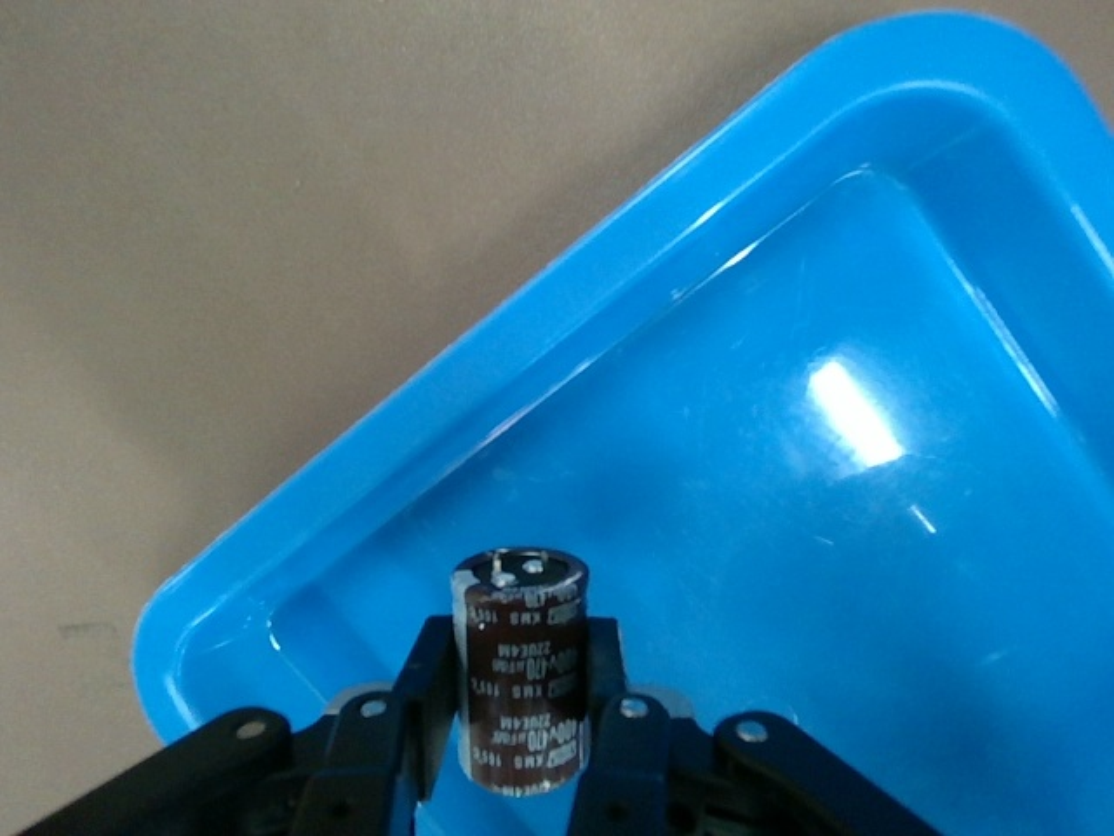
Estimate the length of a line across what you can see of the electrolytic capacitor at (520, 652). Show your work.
True span ~ 5.2 cm
Opposite edges: (520, 549), (520, 795)
Apparent span = 795 - 549 = 246 px
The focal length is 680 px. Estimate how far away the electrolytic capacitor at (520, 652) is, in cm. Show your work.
Distance = focal length * true span / apparent span = 680 * 5.2 / 246 = 14.4 cm
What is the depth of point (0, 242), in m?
0.19
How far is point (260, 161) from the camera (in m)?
0.17
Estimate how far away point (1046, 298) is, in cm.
14.8
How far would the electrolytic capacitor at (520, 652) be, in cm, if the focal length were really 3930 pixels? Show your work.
Distance = focal length * true span / apparent span = 3930 * 5.2 / 246 = 83.1 cm
